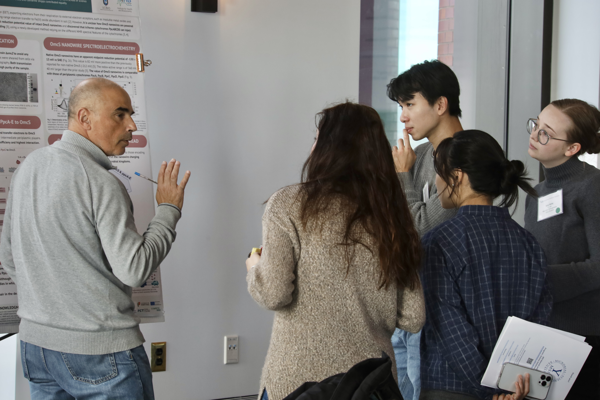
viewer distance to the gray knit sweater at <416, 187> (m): 2.1
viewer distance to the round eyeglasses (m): 2.0
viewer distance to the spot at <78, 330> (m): 1.7
